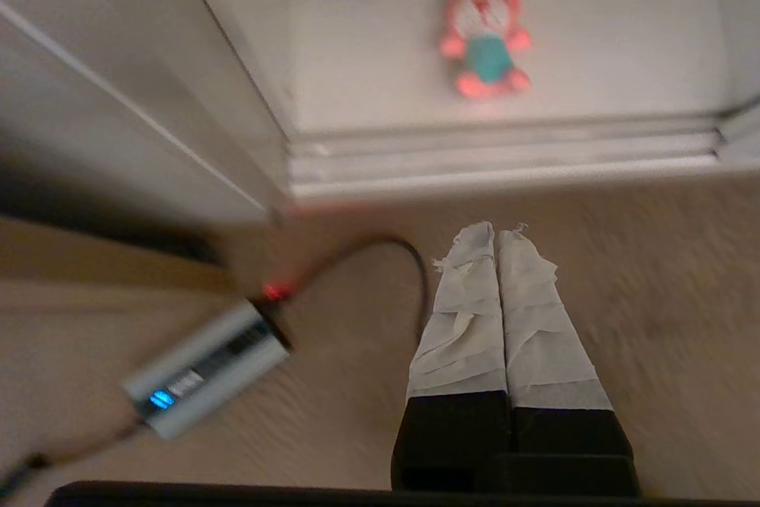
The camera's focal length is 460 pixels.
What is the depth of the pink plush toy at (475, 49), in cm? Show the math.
Actual span ≈ 13.6 cm
Endpoints: (440, 49), (521, 49)
Apparent span = 521 - 440 = 81 px
Distance = focal length × actual span / apparent span = 460 × 13.6 / 81 = 77.2 cm
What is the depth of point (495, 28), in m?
0.741
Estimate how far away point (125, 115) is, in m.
0.340
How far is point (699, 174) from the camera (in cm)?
88.2
